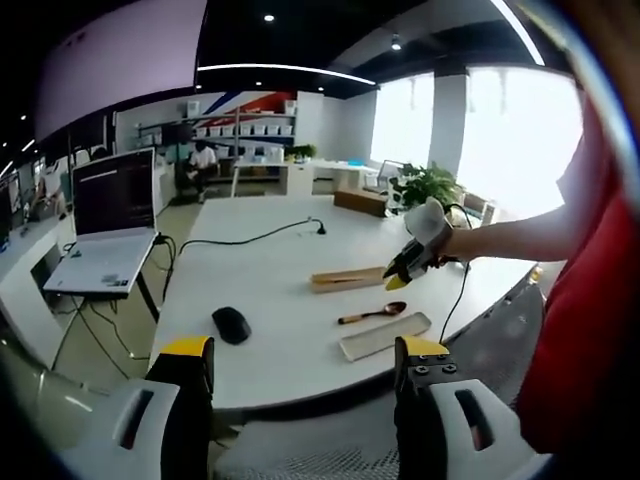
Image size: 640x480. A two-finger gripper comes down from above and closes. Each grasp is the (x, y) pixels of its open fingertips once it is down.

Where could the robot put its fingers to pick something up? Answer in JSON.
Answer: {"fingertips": [[214, 336], [246, 316]]}

